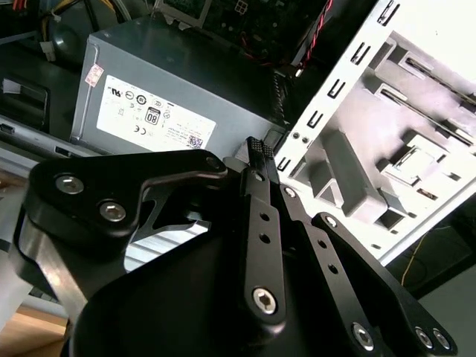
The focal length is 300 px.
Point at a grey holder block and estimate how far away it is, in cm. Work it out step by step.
Pixel: (326, 190)
Edges: (316, 165), (330, 203)
Span in the image = sqrt((330 - 316)^2 + (203 - 165)^2) = 40 px
Actual span: about 5.4 cm
Distance = focal length * actual span / span in the image = 300 * 5.4 / 40 = 40.5 cm
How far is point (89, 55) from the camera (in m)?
0.18
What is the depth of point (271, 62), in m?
0.31
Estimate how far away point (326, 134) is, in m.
0.37
